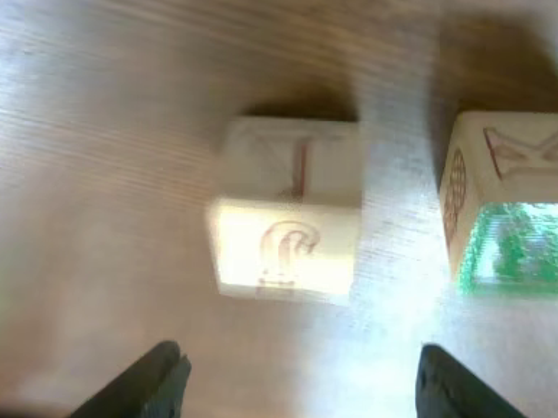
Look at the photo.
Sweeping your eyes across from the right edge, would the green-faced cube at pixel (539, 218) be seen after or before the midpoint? before
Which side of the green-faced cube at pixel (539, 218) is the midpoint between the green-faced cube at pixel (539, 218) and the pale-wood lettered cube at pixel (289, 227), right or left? left
